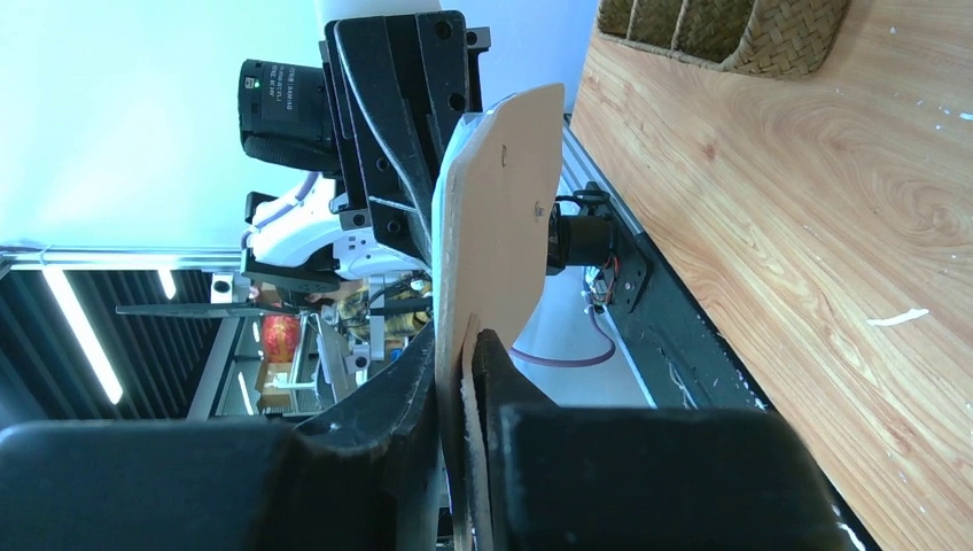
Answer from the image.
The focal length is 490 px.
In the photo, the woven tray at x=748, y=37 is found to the right of the gripper.
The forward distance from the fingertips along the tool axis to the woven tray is 219 mm.
